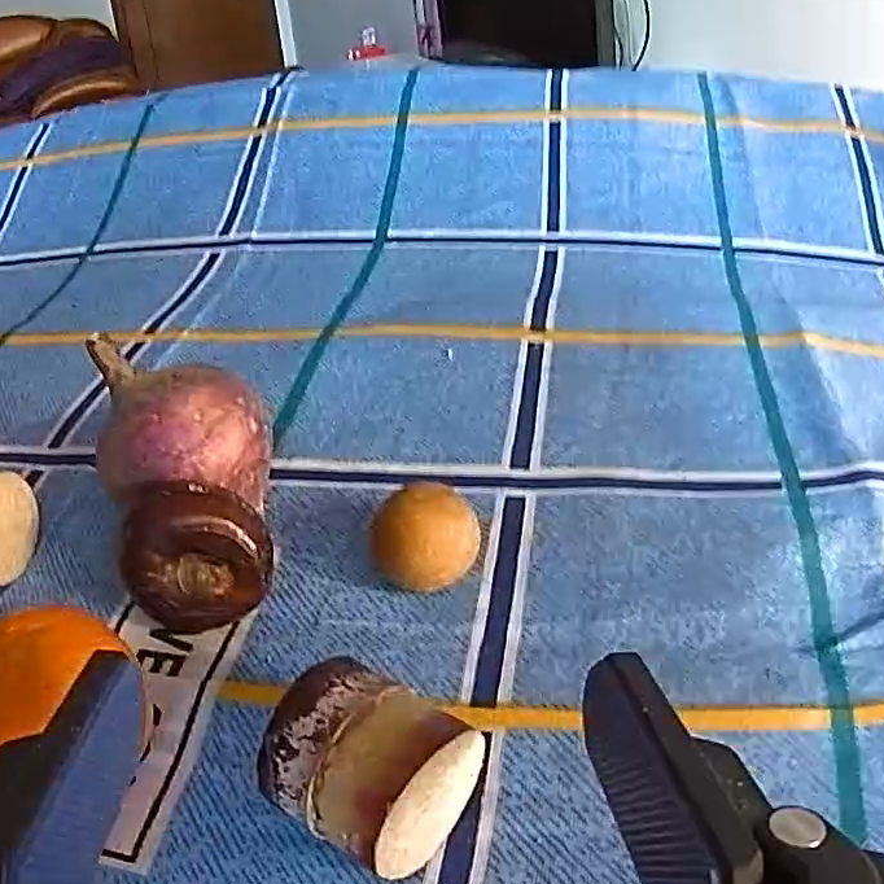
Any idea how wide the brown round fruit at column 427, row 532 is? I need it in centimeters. I'd say 2.6 cm.
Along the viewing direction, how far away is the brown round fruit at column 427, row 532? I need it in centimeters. That's 18.2 cm.
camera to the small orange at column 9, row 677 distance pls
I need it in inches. Looks like 5.6 in.
